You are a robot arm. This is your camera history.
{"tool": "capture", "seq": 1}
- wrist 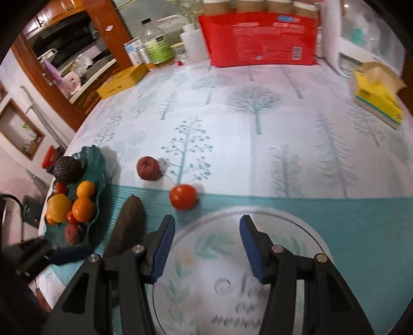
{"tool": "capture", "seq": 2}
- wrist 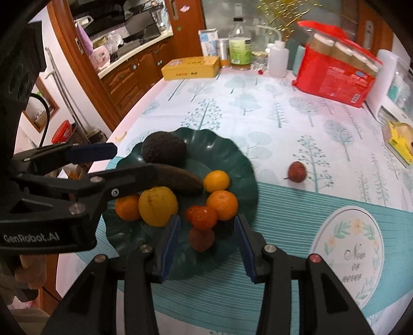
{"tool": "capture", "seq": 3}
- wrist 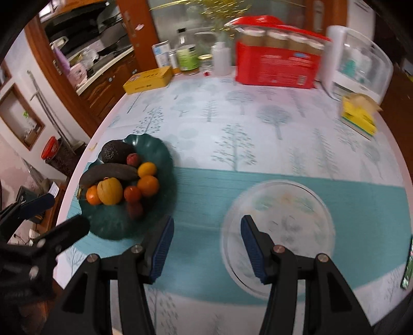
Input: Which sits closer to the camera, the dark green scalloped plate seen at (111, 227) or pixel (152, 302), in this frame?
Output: pixel (152, 302)
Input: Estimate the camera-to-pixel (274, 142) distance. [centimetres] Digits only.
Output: 30.1
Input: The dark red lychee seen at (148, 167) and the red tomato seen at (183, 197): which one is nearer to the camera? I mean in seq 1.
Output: red tomato
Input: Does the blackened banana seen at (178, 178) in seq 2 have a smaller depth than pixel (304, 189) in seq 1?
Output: Nope.
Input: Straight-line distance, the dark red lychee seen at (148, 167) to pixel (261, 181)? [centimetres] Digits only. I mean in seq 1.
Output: 13.2
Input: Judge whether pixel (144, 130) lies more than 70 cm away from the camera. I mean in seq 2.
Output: Nope.
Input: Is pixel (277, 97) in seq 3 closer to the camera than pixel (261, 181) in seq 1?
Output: Nope.
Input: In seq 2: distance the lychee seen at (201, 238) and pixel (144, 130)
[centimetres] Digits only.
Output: 26.8
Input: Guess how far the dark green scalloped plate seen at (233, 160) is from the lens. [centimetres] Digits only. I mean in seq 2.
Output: 22.9
